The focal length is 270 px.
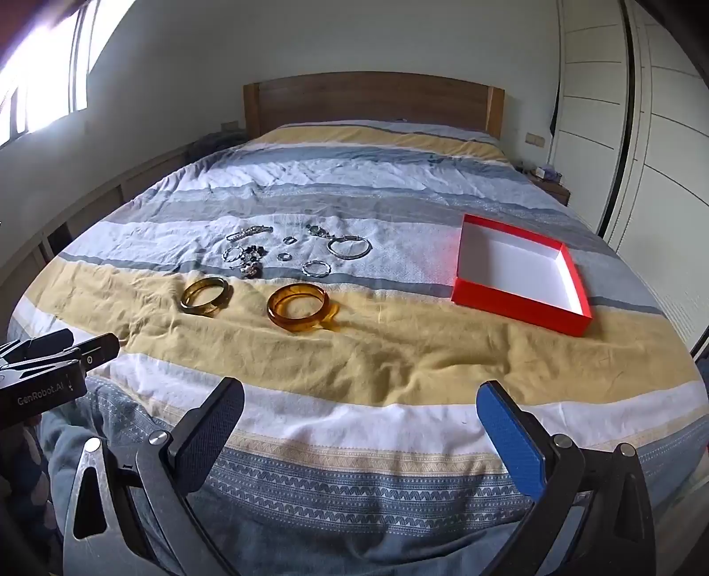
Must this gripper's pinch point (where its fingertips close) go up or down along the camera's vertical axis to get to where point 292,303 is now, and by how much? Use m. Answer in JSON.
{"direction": "up", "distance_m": 0.035}

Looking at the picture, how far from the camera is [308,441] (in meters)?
0.196

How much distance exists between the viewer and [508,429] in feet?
0.246

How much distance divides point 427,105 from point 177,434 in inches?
78.65

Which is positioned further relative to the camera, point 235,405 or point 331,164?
point 331,164

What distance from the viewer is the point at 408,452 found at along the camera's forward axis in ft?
0.616

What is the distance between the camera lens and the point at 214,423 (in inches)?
2.99

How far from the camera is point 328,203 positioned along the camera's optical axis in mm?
580

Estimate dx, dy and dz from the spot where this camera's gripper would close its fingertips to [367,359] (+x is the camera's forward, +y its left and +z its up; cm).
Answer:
(13.9, -0.5, -2.1)

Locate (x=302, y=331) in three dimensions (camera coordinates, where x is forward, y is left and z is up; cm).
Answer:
(29.4, 6.4, -3.2)

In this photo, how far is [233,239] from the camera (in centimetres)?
45.0

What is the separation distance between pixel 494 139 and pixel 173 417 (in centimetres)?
189.5

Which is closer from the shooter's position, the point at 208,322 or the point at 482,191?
the point at 208,322

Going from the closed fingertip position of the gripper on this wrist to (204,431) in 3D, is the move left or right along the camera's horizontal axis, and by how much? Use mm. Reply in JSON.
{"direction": "left", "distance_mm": 51}

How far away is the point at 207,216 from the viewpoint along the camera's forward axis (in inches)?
21.81

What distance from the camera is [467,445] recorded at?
0.189 meters

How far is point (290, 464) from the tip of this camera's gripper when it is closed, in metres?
0.114

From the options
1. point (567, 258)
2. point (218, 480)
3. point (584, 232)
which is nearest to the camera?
point (218, 480)

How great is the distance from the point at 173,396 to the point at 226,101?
89.17 inches

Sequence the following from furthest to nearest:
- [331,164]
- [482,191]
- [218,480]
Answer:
[331,164] → [482,191] → [218,480]

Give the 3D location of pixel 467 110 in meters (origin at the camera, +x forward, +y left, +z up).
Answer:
(1.420, -0.721, 1.298)

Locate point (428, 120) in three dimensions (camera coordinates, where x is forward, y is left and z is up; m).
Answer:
(1.509, -0.452, 1.222)

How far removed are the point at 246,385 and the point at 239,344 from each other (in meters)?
0.053

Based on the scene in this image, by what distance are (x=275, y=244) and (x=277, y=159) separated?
82.5 centimetres

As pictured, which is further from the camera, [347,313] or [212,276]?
[212,276]

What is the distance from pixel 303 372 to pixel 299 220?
342 millimetres

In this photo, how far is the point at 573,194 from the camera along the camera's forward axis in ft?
4.354
